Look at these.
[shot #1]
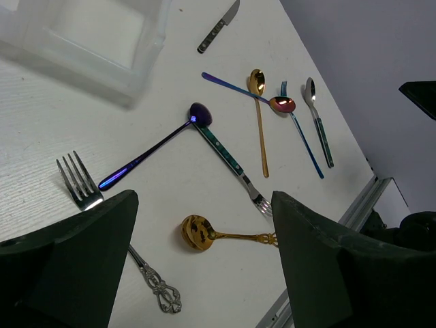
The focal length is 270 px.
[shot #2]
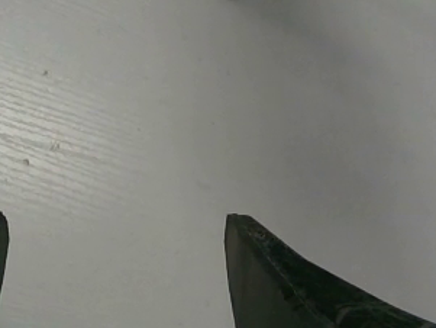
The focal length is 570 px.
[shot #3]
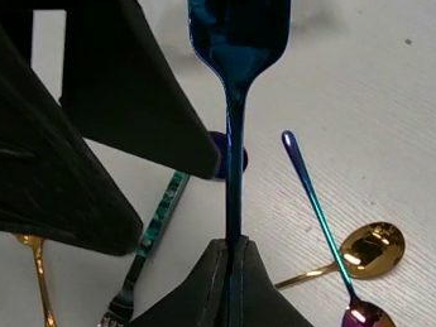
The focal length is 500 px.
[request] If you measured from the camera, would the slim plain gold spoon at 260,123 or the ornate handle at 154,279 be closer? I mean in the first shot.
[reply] the ornate handle
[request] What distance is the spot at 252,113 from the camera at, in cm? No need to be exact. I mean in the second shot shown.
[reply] 41 centimeters
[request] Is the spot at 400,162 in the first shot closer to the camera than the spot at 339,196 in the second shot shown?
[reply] no
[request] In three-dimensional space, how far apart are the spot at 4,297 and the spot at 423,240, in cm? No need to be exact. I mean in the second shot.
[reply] 34 centimeters
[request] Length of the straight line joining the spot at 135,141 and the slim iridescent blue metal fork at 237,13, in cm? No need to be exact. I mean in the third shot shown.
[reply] 11 centimeters
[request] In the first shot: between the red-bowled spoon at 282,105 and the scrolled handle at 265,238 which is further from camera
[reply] the red-bowled spoon
